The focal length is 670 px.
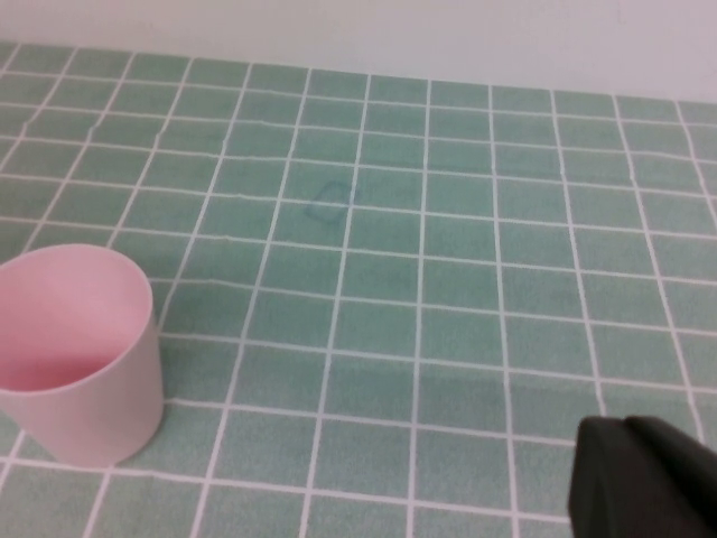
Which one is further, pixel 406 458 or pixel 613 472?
pixel 406 458

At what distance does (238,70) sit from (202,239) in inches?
7.93

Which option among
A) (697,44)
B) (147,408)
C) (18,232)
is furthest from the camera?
(697,44)

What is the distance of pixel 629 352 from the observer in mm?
399

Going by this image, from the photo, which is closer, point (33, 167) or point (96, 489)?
point (96, 489)

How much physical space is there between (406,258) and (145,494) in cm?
21.3

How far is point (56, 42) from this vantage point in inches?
23.32

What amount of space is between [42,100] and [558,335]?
43.2 cm

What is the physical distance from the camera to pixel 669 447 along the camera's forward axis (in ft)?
0.322

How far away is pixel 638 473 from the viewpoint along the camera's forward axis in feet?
0.297

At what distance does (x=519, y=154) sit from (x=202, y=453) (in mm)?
326

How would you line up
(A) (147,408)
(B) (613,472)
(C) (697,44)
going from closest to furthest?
1. (B) (613,472)
2. (A) (147,408)
3. (C) (697,44)

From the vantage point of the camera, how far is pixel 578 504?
11.2 cm

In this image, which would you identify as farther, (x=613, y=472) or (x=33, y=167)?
(x=33, y=167)

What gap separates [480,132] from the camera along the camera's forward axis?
53.7 cm

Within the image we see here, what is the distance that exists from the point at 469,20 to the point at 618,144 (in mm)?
152

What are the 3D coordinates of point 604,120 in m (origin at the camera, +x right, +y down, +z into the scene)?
(0.206, -0.128, 0.552)

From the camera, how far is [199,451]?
35.0cm

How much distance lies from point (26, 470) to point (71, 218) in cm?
18.3

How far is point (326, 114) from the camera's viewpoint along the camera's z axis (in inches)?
21.50

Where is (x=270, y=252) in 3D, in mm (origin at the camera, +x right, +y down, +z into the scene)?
(-52, -17, 445)

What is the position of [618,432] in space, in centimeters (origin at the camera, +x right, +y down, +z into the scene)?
(4.1, 2.4, 10.5)

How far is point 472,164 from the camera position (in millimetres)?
512
